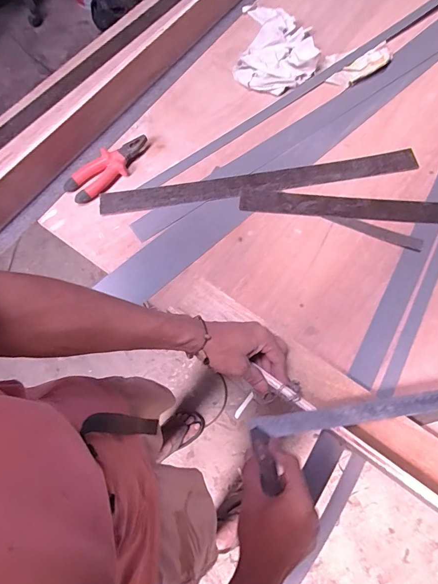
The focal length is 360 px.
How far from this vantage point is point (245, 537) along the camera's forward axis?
1.288 ft

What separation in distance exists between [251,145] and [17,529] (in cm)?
68.3

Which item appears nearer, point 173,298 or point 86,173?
point 173,298

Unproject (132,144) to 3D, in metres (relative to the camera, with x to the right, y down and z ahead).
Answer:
(-0.165, -0.280, 0.690)

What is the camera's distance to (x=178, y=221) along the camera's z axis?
25.70 inches

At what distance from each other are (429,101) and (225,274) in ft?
1.89

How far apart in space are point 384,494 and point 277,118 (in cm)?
123.3

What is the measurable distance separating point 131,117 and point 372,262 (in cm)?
56.1

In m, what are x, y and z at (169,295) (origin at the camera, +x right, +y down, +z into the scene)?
(-0.081, 0.005, 0.601)

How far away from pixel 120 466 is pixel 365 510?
1.10m

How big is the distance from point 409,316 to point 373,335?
0.229 feet

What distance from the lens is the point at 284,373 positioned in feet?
1.71

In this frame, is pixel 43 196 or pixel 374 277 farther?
pixel 43 196

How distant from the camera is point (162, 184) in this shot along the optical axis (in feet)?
2.23

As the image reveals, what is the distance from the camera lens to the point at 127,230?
647 millimetres

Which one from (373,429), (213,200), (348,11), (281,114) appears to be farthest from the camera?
(348,11)

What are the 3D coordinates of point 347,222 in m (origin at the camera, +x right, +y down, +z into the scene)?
(0.228, -0.124, 0.649)

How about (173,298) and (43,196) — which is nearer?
(173,298)

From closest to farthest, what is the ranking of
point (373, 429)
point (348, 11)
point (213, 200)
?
point (373, 429) < point (213, 200) < point (348, 11)

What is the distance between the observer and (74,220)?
658 millimetres

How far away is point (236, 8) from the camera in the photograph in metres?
0.85

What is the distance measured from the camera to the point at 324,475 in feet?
1.70

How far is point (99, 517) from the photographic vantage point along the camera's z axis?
0.37m
